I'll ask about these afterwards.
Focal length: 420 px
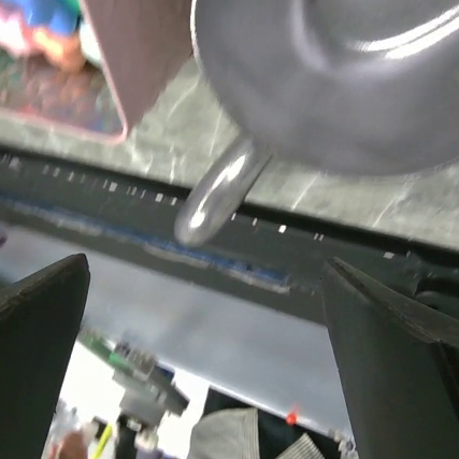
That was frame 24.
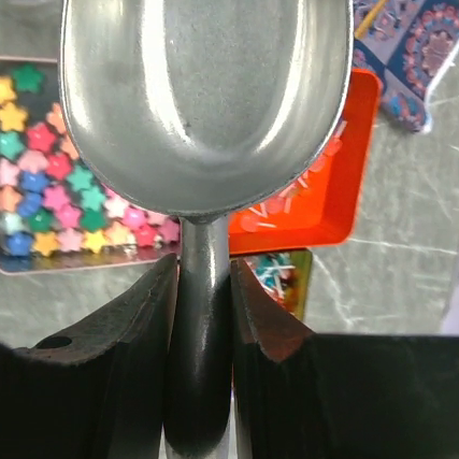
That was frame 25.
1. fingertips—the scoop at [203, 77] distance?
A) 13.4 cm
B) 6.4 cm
B)
